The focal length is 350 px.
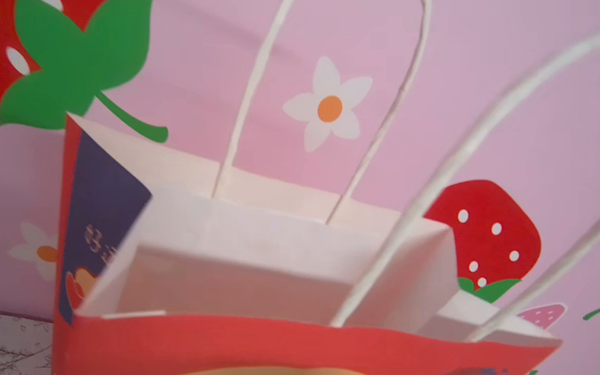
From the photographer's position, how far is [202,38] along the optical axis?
22.4 cm

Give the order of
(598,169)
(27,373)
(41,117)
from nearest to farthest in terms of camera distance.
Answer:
(41,117)
(27,373)
(598,169)

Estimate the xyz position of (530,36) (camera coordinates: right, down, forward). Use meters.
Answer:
(0.154, -0.093, 0.275)

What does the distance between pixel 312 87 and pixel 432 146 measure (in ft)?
0.37

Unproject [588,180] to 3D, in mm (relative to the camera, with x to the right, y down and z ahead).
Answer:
(258, -2, 356)

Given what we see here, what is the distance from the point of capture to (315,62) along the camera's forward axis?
0.809 ft

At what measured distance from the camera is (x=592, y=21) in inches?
11.03

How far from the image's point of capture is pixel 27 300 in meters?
0.29

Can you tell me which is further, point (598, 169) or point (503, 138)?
point (598, 169)

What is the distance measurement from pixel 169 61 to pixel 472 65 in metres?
0.21

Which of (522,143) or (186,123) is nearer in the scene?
(186,123)

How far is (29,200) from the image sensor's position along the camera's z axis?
24.7 cm

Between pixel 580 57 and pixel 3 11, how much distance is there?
38.0 centimetres

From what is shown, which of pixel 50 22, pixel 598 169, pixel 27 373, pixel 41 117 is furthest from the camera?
pixel 598 169

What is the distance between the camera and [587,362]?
1.743ft

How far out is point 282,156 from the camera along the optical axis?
10.74 inches

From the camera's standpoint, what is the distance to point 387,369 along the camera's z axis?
0.12 meters

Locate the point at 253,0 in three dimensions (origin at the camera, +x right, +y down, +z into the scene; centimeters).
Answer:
(-2.9, -10.1, 22.1)

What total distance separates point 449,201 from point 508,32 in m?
0.13

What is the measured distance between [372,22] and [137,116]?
163 millimetres

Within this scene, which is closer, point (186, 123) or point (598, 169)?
point (186, 123)

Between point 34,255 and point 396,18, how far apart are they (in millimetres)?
325

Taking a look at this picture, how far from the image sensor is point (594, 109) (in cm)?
32.0
